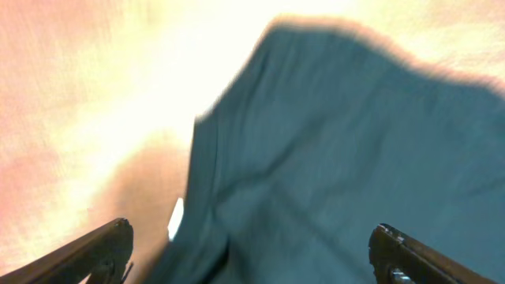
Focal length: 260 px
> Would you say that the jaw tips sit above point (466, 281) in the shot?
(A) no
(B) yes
B
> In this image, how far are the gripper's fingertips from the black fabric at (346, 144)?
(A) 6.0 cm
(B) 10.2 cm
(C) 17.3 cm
C
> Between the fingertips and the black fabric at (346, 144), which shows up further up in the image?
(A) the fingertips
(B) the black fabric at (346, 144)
B
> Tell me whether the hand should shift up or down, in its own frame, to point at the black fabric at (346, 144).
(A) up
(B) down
B
